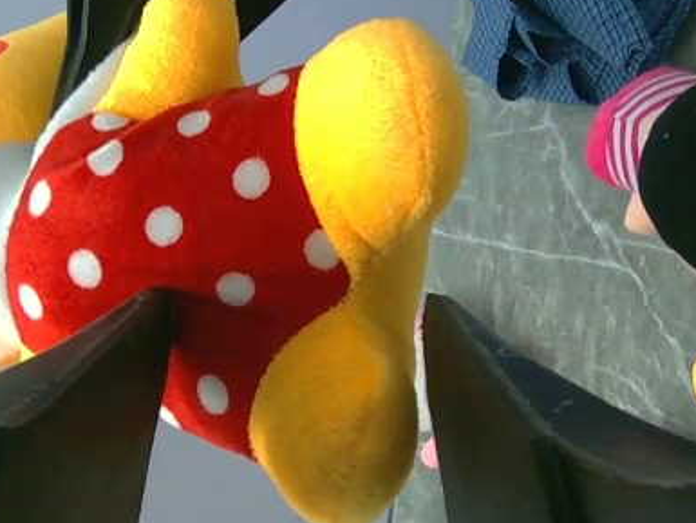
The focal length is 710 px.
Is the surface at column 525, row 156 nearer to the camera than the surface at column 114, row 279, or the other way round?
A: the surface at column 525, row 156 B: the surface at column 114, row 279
B

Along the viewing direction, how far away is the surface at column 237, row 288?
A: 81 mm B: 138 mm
B

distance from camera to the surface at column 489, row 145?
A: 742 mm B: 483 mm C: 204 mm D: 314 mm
A

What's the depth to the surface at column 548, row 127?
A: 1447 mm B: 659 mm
B

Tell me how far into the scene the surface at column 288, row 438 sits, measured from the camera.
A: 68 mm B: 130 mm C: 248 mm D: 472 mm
B

